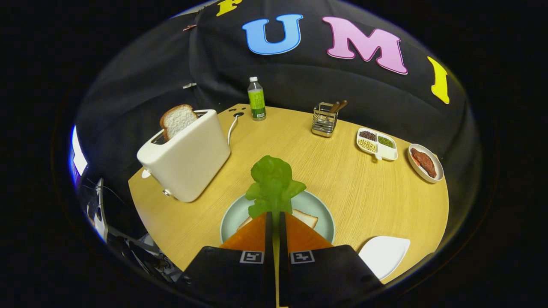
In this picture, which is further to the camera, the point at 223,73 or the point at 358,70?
the point at 223,73

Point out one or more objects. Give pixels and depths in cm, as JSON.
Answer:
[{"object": "plate", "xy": [325, 214], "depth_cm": 22.8}]

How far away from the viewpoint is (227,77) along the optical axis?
652mm

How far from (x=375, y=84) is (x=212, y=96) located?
0.929 metres

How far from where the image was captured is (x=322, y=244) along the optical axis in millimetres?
80

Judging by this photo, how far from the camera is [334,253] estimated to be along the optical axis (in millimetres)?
60

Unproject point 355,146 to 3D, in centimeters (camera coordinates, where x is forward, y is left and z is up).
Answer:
(40.1, -24.8, 4.7)

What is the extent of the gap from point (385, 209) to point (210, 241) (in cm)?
38.7

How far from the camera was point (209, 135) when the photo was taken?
28.0cm

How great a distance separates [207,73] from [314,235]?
3.370 ft

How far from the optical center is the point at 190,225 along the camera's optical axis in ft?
0.771

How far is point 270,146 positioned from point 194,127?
24.0cm

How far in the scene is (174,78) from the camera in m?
0.560

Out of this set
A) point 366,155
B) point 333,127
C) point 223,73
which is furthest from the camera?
point 223,73

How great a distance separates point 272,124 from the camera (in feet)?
1.740

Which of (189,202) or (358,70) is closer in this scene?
(189,202)

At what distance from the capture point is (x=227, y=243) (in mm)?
80

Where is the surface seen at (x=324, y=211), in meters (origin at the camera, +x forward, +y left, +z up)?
(0.231, -0.085, -0.109)
